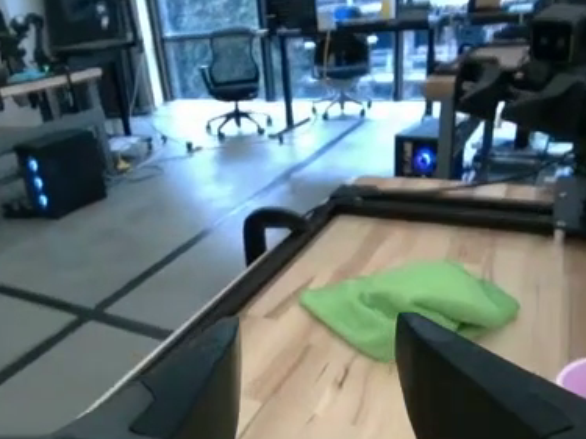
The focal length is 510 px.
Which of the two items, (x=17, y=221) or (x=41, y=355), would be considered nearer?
(x=41, y=355)

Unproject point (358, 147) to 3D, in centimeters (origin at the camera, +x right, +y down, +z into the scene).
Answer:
(53.4, -58.8, 425.7)

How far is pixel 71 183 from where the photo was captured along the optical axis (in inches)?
131.50

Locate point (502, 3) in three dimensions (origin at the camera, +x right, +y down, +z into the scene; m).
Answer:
(1.153, -1.189, 2.912)

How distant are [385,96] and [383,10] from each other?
1.026 m

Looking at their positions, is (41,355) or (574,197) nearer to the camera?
(574,197)

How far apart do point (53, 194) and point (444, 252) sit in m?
3.147

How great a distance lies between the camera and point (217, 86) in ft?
16.153

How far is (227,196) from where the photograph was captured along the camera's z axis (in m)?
3.419

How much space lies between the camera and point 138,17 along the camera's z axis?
17.198 feet

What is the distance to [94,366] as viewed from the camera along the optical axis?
5.996 feet

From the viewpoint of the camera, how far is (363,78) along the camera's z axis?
4.907m

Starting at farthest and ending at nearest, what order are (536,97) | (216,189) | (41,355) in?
1. (216,189)
2. (41,355)
3. (536,97)

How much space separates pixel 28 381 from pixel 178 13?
4550mm

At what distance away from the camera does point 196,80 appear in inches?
219.92

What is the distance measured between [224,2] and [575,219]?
16.886 ft

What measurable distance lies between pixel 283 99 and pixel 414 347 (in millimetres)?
5202

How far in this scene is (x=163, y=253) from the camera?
2683 millimetres

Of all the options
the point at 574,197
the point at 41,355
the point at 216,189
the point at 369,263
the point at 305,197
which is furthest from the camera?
the point at 216,189

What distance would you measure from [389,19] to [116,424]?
4.183m

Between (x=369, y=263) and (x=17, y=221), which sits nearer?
(x=369, y=263)

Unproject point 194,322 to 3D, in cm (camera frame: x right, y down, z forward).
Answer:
(-10.4, 10.8, 52.1)

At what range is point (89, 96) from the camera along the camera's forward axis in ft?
11.977
